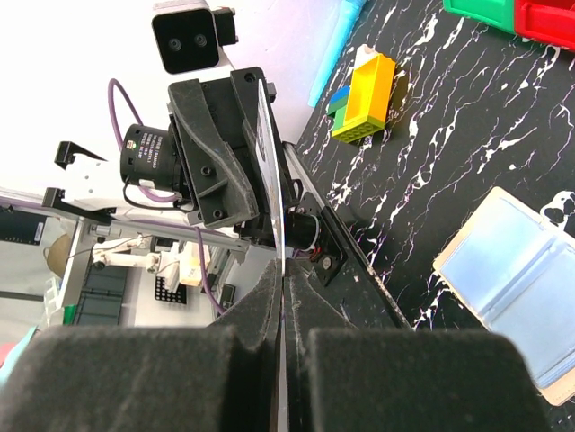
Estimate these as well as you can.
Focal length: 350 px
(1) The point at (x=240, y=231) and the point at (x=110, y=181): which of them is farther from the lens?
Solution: point at (x=240, y=231)
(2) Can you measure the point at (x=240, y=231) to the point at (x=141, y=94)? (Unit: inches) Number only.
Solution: 15.0
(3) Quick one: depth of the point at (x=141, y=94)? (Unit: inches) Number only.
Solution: 27.3
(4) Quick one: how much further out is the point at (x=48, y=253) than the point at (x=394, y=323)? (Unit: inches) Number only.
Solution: 93.6
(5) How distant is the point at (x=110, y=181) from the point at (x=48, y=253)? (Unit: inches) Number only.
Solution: 115.8
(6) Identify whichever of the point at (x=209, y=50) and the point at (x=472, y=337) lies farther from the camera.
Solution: point at (x=209, y=50)
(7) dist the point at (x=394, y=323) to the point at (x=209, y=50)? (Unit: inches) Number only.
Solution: 13.8
